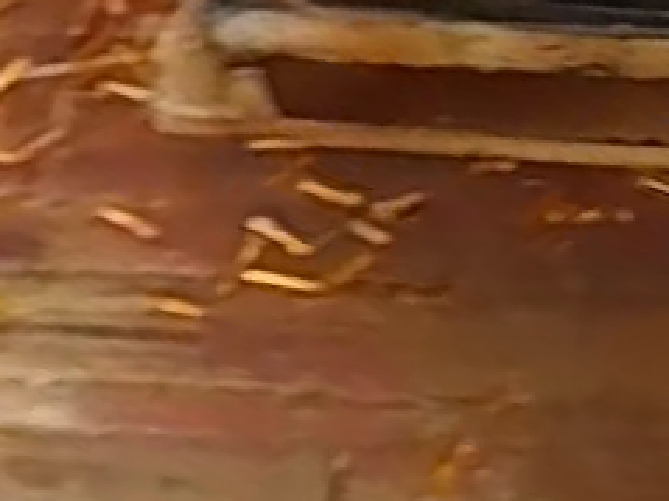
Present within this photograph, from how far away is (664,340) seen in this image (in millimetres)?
554

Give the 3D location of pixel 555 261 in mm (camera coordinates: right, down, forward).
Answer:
(80, 4, 576)

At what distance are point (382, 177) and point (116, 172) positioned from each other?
10.1cm

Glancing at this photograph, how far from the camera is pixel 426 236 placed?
1.946ft

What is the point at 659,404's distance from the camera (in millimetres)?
543

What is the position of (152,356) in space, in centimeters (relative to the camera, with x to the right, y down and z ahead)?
(-6.3, 3.8, 59.1)

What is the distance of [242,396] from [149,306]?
0.164 feet

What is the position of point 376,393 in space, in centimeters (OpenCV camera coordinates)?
(1.5, 5.0, 56.8)

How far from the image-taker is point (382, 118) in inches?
23.65

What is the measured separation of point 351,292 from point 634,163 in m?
0.116

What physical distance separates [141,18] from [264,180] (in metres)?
0.094

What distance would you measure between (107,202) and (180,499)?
0.123 m

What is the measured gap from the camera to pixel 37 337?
0.599m

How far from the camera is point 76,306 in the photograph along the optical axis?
1.979 feet

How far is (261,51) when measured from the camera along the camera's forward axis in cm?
57.0

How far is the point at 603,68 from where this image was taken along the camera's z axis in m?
0.544

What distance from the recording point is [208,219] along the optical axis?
61.0cm

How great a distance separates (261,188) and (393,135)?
0.053 m
